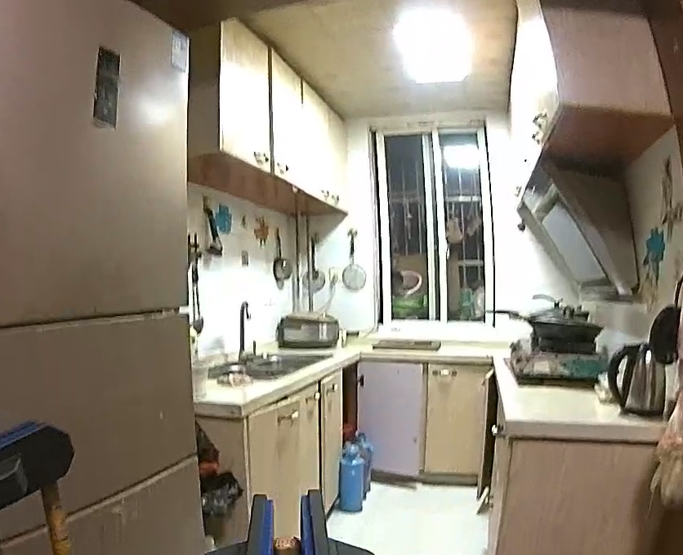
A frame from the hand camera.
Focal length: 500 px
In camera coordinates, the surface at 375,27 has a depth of 2.14 meters.
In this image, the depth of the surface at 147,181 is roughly 1.01 meters.
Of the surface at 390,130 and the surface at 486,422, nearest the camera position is the surface at 486,422.
